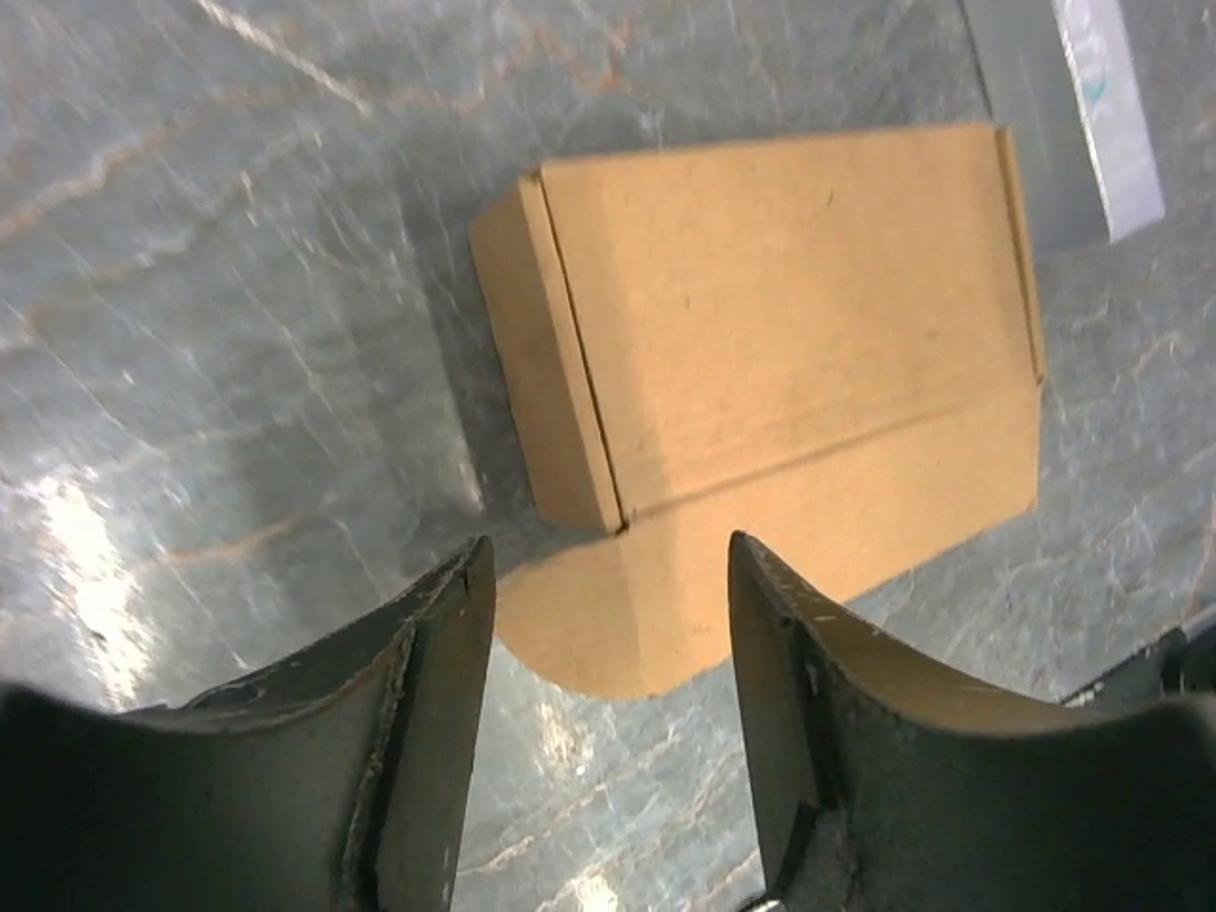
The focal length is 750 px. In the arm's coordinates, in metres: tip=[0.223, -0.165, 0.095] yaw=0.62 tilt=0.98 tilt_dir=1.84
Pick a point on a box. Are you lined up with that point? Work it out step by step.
Box: at (774, 341)
Spot straight below the gripper: (483, 529)
Gap right in the picture ≈ 0.068 m
Gap up in the picture ≈ 0.054 m
Picture right, in the arm's axes = (cos(yaw), sin(yaw)) = (cos(0.62), sin(0.62)) = (0.814, 0.581)
Picture up, in the arm's axes = (-sin(yaw), cos(yaw)) = (-0.581, 0.814)
Move = gap right × picture right + gap up × picture up = 0.068 × (0.814, 0.581) + 0.054 × (-0.581, 0.814) = (0.024, 0.083) m
New position = tip + move = (0.223, -0.165) + (0.024, 0.083) = (0.247, -0.082) m
Distance to move = √(0.024² + 0.083²) = 0.086 m
Lined up (within 0.02 m)? 0.086 ≥ 0.02, so no
